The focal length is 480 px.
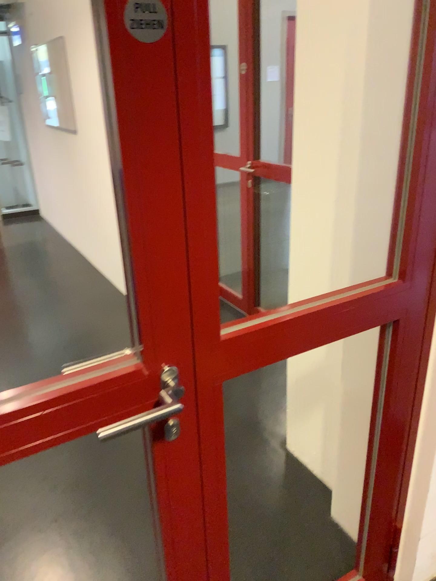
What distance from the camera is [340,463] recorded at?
5.58ft

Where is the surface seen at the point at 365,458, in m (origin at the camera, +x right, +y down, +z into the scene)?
(0.44, 0.52, 1.43)

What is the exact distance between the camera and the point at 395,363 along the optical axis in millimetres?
1206

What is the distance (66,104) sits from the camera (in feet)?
13.3

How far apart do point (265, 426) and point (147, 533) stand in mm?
754

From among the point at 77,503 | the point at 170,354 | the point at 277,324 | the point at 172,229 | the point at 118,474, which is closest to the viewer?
the point at 172,229

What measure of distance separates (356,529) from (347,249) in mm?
858

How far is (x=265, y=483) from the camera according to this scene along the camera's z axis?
2.00 m

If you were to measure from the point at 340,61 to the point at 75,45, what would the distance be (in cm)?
306

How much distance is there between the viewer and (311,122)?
1.54 meters

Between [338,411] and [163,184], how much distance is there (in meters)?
1.30

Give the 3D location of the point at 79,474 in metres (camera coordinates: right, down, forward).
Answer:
(-0.60, 0.83, 2.09)

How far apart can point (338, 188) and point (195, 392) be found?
2.79 feet

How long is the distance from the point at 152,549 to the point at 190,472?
98cm

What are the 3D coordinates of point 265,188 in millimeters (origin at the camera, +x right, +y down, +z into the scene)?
(309, -609, 3072)

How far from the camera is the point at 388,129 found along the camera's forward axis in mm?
1236

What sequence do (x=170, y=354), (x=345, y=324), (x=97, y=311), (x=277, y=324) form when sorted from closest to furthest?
(x=170, y=354) < (x=277, y=324) < (x=345, y=324) < (x=97, y=311)

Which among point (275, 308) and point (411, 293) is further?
point (411, 293)

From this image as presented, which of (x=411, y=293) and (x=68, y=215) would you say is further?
(x=68, y=215)

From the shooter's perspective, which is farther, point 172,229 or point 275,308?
point 275,308

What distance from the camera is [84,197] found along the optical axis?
420cm

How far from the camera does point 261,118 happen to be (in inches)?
111

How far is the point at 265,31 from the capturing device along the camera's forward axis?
2713 millimetres
